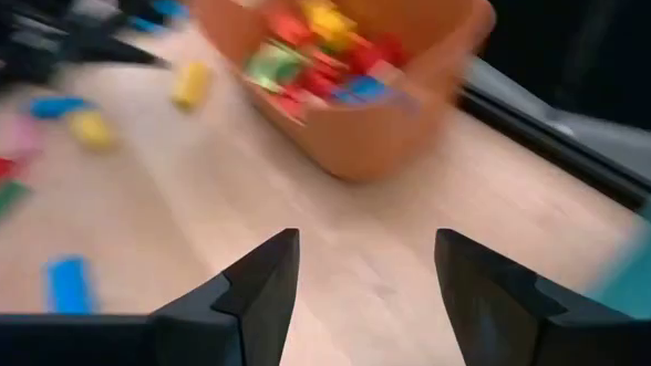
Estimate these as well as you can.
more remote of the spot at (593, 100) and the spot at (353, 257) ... the spot at (593, 100)
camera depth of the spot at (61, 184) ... 413 mm
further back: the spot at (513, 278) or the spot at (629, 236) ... the spot at (629, 236)
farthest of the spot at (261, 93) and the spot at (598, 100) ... the spot at (598, 100)
